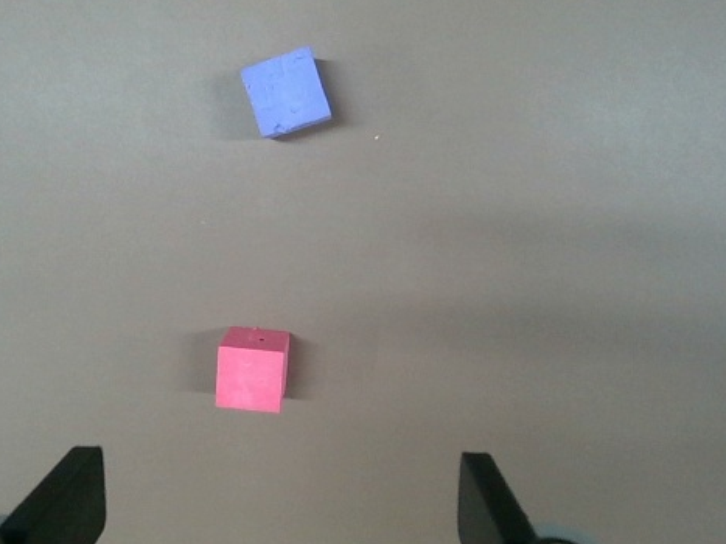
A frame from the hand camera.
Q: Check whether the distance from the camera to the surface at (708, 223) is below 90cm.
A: yes
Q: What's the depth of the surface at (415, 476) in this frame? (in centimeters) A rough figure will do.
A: 63cm
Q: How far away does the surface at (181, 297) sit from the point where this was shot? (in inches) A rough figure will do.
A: 23in
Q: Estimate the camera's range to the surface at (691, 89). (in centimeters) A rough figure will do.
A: 57cm
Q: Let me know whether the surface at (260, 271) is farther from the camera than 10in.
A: yes
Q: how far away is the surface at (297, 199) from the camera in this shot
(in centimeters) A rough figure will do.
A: 57cm
